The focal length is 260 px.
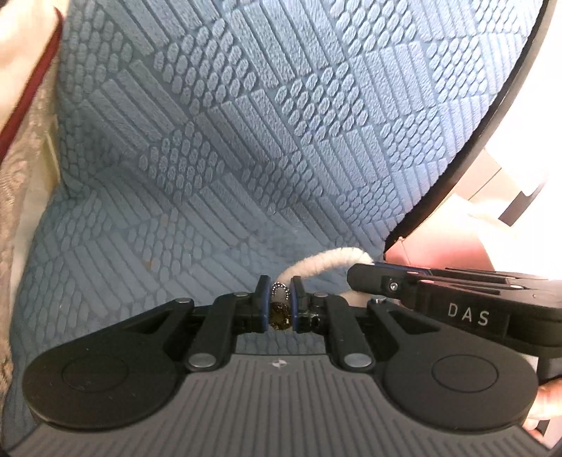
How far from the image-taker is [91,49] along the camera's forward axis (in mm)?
111

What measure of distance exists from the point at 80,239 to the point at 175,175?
10.0cm

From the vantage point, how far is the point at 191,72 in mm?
153

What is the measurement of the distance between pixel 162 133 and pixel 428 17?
22.4 centimetres

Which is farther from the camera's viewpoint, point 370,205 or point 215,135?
point 370,205

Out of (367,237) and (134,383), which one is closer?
(134,383)

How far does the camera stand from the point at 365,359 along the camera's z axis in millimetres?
58

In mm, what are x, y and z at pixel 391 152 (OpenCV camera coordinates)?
(99, -60, 217)

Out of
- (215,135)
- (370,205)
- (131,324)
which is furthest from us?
(370,205)

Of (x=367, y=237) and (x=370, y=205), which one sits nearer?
(x=370, y=205)

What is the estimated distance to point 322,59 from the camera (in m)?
0.156

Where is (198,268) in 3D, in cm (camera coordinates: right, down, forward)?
(-6.7, 4.0, 20.5)

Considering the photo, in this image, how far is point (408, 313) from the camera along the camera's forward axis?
0.272 feet

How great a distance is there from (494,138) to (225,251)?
0.322 metres

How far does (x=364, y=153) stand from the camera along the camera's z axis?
0.219 m

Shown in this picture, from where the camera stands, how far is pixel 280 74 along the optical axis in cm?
16.3

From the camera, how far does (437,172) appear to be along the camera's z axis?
23.2 cm

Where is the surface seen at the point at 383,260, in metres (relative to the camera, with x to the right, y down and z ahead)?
(0.126, 0.050, 0.303)

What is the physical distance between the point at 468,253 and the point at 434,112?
0.138 meters

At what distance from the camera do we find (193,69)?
5.94 inches

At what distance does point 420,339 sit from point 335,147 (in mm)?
179

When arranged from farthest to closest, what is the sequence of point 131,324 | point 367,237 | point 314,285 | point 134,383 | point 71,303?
point 367,237 > point 314,285 > point 71,303 > point 131,324 > point 134,383

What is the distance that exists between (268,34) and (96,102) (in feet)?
0.426
